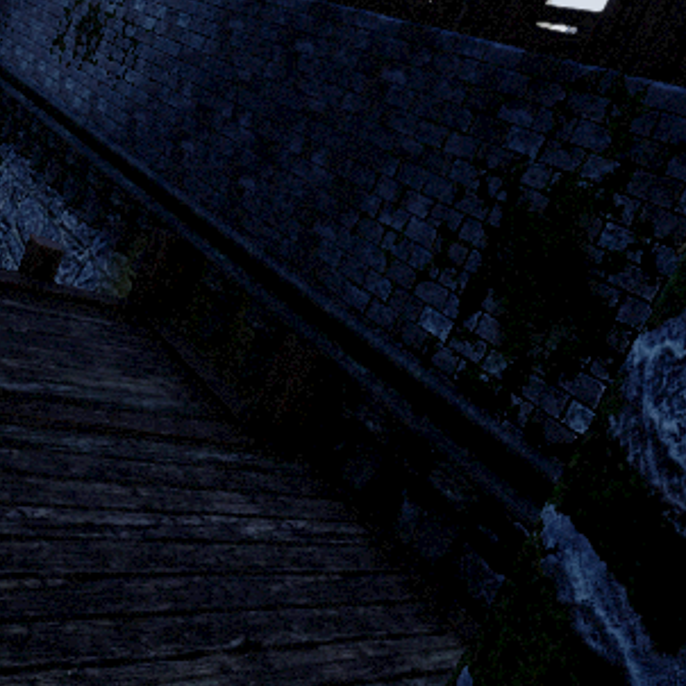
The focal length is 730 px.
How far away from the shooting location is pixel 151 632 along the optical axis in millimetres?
3923

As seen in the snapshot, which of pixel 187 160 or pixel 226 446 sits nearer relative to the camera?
pixel 226 446

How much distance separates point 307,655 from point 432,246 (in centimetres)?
310

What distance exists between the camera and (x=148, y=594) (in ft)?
13.8

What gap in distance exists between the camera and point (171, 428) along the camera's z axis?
20.5 feet

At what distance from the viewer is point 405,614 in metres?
5.05

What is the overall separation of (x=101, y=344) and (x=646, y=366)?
20.9 ft

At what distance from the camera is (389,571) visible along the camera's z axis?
5.55 meters

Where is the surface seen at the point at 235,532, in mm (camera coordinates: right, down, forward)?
(-725, 1329, 5165)

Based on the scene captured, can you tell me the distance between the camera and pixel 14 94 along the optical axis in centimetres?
1410

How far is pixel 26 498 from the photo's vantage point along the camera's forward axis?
4.59 m

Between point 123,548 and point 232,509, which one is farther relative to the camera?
point 232,509

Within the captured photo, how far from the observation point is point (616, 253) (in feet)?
14.8

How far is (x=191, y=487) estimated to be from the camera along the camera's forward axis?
554 cm

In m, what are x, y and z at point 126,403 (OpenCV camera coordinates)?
(-1.85, 0.53, 6.56)

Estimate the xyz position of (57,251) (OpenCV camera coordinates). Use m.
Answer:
(-3.07, -1.00, 8.34)

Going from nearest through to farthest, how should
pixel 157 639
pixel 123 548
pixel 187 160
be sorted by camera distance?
1. pixel 157 639
2. pixel 123 548
3. pixel 187 160

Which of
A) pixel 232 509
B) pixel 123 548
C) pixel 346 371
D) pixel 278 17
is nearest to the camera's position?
pixel 123 548

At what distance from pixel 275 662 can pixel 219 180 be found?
5540 mm

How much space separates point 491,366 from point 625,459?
118 inches

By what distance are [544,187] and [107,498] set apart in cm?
363

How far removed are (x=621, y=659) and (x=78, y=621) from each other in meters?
2.83

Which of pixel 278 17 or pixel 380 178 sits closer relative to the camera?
pixel 380 178
